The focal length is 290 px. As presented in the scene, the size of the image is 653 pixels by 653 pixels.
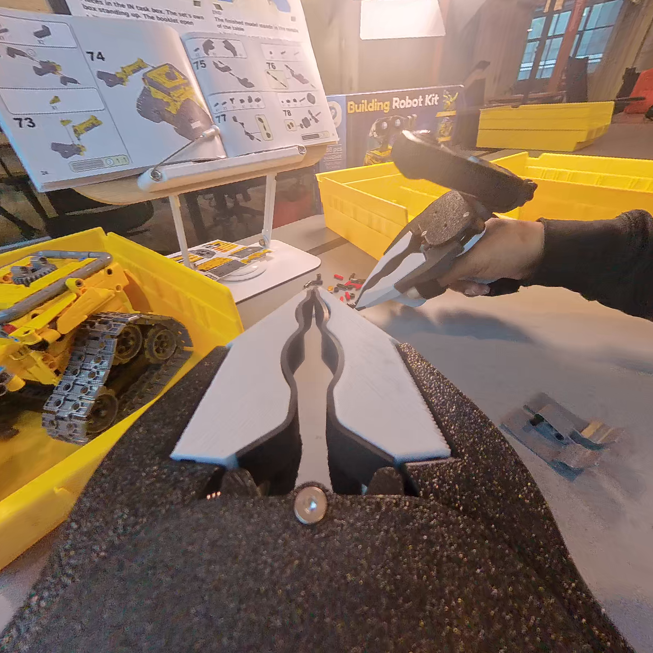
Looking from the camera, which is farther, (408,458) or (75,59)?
(75,59)

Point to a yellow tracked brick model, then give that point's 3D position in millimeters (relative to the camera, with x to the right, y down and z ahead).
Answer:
(60, 332), at (-182, 4, 193)

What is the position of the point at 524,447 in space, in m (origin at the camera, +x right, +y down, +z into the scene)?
(0.147, 0.090, 0.220)

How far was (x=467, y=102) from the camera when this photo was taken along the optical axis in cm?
88.9

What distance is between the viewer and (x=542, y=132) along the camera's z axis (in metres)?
0.815

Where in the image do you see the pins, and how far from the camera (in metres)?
(344,285), 0.410 metres

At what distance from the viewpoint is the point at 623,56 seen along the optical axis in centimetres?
390.4

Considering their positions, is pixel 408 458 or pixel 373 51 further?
pixel 373 51

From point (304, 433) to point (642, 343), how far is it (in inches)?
13.64

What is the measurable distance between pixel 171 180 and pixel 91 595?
1.131 ft

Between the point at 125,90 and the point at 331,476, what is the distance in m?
0.393

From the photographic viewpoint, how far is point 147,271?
309 millimetres

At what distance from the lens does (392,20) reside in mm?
566

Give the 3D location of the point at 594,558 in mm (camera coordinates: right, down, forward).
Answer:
(150, 130, 168)

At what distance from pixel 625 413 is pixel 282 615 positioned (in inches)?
12.41

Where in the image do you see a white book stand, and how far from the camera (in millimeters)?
(269,264), 477 millimeters

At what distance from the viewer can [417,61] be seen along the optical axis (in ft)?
1.951

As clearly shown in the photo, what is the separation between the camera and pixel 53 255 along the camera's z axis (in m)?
0.251

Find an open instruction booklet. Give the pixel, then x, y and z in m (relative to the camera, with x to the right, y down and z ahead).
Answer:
[153, 96], at (-0.174, -0.231, 0.284)

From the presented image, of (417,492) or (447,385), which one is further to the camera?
(447,385)

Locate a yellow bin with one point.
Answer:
[183, 294]

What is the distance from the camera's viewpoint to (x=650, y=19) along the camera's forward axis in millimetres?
3709
